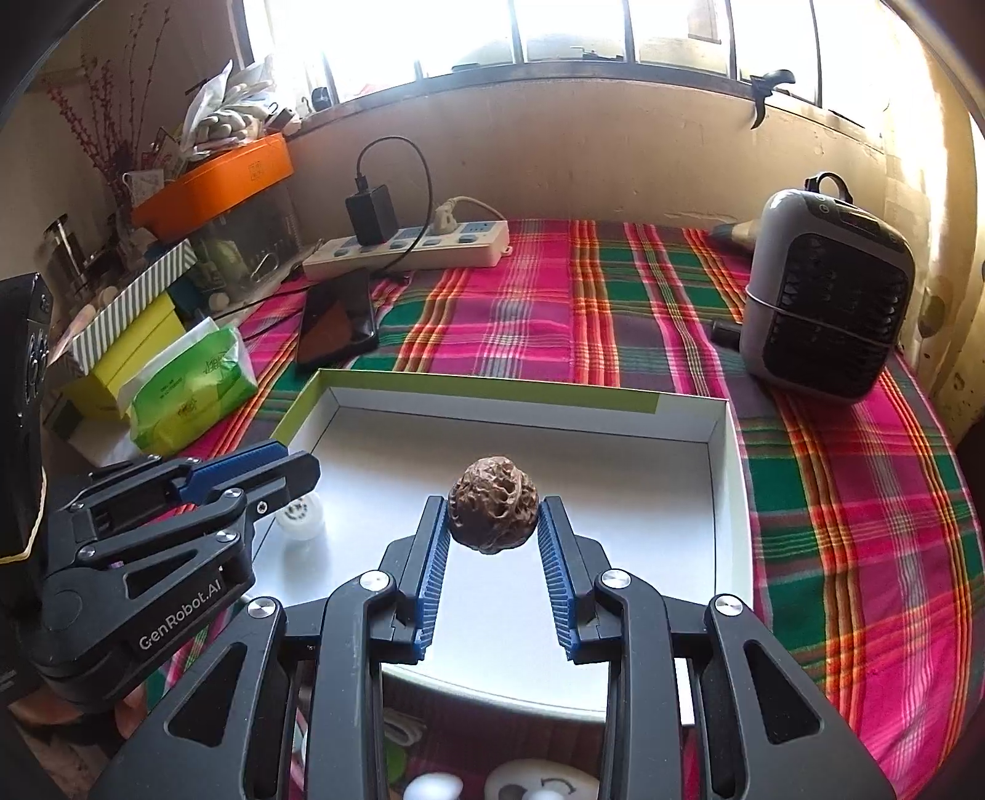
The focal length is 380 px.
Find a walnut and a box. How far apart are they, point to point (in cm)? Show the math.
Walnut: at (494, 498), depth ≈ 10.7 cm
Box: at (644, 471), depth ≈ 18.4 cm
Gap across the image ≈ 7.9 cm
Depth gap = 18.4 - 10.7 = 7.7 cm
Straight-line distance = √(gap across the image² + depth gap²) = √(7.9² + 7.7²) = 11.0 cm
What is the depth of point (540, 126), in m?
0.38
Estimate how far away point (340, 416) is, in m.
0.24
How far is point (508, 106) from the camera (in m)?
0.36
